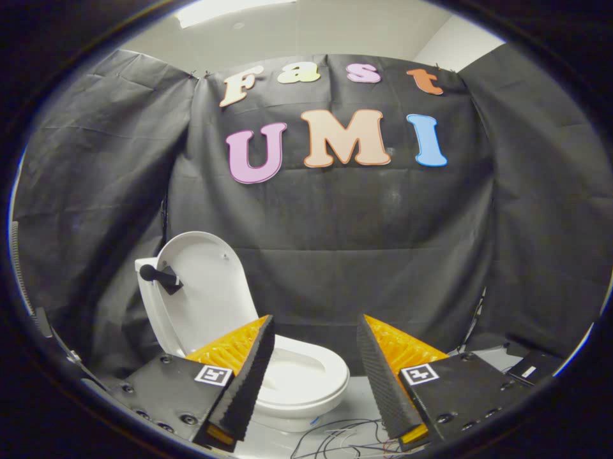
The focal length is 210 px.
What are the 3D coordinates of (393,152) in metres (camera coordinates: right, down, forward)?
(0.344, -0.366, 0.744)

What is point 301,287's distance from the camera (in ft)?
2.718

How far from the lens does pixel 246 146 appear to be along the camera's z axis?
0.840m

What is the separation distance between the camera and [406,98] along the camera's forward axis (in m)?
0.717

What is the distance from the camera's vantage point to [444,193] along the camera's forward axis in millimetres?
732

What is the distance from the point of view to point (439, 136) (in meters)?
0.710

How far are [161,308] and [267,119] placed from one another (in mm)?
913

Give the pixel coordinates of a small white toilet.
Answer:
(303,382)

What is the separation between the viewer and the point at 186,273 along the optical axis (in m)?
0.530

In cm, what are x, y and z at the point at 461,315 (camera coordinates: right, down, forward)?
(73.8, 47.3, 71.6)

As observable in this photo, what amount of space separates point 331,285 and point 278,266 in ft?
0.768

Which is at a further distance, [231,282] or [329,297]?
[329,297]

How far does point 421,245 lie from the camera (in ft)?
2.529

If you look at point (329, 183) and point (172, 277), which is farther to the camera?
point (329, 183)

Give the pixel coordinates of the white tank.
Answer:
(146,299)

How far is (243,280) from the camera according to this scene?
690mm

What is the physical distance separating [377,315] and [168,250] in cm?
83.0

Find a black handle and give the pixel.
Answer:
[159,275]

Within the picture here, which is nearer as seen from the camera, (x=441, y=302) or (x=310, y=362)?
(x=310, y=362)

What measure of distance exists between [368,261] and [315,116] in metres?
0.724
